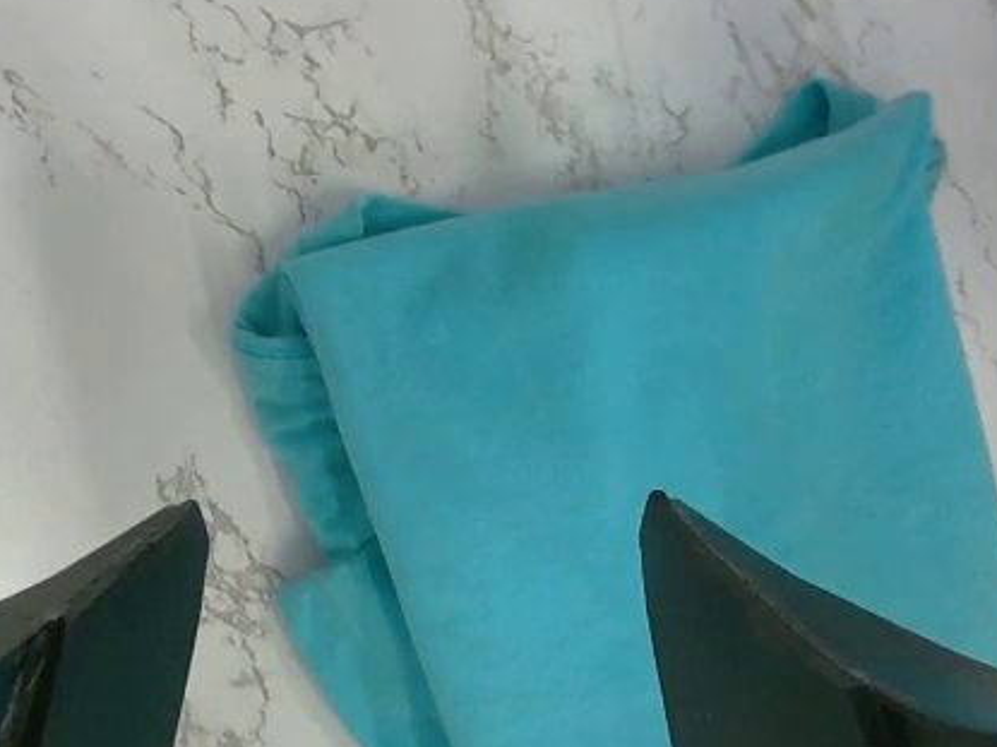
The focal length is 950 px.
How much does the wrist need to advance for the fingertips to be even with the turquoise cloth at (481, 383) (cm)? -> 7.7 cm
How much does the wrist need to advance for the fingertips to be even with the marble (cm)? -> 11.9 cm
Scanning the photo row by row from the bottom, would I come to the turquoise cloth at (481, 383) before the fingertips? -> no
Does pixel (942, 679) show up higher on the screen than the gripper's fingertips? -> no
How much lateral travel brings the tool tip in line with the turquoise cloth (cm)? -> 1.5 cm to the right
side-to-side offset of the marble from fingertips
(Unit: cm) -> 10.0 cm to the left
